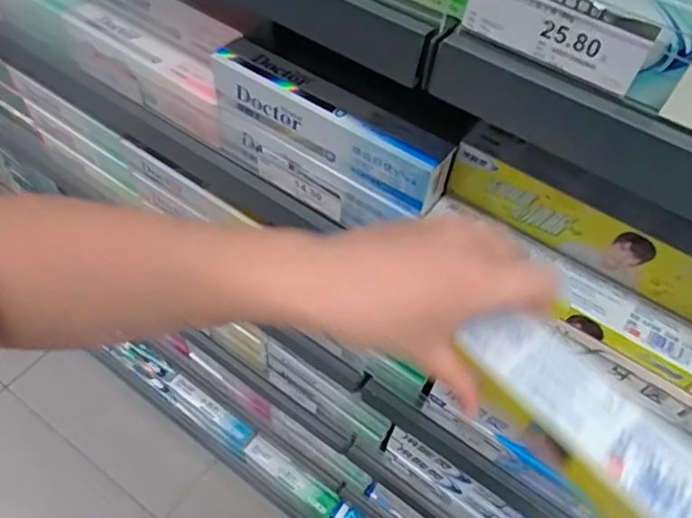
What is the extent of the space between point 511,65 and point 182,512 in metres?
1.368

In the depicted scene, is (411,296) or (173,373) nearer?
(411,296)

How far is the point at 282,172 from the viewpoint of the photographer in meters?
0.532

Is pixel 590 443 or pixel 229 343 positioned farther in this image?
pixel 229 343

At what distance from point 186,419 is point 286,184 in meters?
0.946

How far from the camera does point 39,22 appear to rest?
0.659 m

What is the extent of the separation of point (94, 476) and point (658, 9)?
143.4 cm

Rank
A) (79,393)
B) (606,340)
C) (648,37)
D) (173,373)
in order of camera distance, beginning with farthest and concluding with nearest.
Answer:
(79,393) > (173,373) > (606,340) > (648,37)

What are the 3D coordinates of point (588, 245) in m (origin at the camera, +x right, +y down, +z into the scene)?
(0.190, -0.011, 0.432)

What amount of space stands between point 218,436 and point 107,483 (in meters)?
0.332

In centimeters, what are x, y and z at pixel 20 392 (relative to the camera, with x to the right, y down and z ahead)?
(-84.1, 34.4, 142.4)

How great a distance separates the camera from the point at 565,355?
0.318m

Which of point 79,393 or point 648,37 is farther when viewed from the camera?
point 79,393

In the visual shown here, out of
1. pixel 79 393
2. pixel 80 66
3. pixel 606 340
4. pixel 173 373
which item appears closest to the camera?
pixel 606 340

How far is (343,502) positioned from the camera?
1088mm

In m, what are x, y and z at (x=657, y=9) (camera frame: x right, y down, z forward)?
(0.151, -0.121, 0.267)

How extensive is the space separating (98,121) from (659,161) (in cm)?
63.0

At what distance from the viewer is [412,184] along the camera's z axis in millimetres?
442

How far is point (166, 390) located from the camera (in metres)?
1.295

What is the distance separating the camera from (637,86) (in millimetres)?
291

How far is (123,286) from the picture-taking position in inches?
12.51

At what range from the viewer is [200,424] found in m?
1.247

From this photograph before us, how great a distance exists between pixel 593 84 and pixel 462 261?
121 mm
